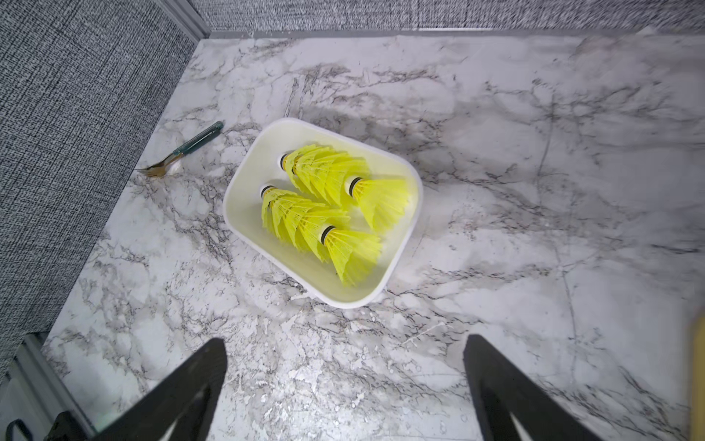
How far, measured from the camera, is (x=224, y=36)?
583 millimetres

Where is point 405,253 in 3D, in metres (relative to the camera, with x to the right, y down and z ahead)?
(0.076, 0.044, 0.301)

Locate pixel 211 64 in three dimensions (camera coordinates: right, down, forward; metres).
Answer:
(-0.301, -0.318, 0.561)

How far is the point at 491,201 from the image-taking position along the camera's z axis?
0.286 meters

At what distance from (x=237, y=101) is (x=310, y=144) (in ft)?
0.819

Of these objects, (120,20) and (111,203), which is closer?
(120,20)

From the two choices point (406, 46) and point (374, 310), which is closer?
point (374, 310)

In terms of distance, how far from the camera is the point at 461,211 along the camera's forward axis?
0.294 metres

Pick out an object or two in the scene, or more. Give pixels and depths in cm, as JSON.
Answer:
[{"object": "green-handled fork", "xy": [183, 153], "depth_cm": 48.8}]

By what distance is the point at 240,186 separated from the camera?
34.3cm

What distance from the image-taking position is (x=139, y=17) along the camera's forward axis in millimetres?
532

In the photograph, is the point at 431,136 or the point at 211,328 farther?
the point at 211,328

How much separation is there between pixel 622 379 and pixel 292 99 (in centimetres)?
51.8

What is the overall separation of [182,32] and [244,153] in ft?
1.377

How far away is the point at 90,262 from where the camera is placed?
50.5cm

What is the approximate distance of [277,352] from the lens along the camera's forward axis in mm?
321

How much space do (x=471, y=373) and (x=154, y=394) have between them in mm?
105

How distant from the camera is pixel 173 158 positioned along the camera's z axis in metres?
0.493
